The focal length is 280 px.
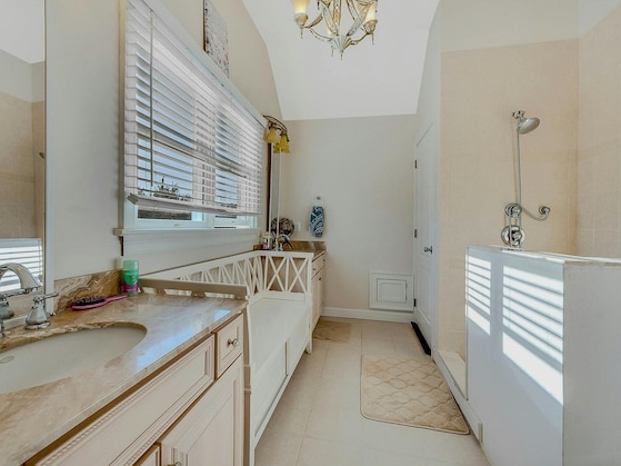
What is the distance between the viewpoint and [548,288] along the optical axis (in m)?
1.03

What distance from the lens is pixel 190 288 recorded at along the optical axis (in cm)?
120

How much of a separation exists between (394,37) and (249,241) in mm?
2460

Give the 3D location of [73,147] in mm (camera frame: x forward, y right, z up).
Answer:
(1011, -883, 319)

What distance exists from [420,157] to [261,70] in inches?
75.5

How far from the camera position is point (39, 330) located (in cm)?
79

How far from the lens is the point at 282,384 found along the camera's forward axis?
1.80 meters

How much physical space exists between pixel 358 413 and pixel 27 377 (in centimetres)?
171

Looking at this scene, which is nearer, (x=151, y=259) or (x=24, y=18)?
(x=24, y=18)

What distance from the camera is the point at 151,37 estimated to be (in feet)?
4.30

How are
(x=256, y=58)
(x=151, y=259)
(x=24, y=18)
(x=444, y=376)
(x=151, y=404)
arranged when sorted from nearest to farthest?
(x=151, y=404) → (x=24, y=18) → (x=151, y=259) → (x=444, y=376) → (x=256, y=58)

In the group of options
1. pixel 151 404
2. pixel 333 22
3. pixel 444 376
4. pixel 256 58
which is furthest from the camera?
pixel 256 58

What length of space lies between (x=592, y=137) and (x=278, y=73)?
113 inches

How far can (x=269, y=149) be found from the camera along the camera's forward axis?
3261 millimetres

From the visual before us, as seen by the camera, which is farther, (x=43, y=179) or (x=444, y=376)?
(x=444, y=376)

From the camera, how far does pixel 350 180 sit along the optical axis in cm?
356

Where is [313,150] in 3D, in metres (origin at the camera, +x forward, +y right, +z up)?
(3.62, 0.03, 1.05)

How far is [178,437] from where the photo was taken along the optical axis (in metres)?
0.74

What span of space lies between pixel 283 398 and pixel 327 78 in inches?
125

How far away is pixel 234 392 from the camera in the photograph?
3.50ft

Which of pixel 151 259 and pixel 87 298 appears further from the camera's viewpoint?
pixel 151 259

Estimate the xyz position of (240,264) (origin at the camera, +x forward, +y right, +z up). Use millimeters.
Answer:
(2433, -612, -269)

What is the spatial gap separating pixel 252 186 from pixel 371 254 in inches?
67.0
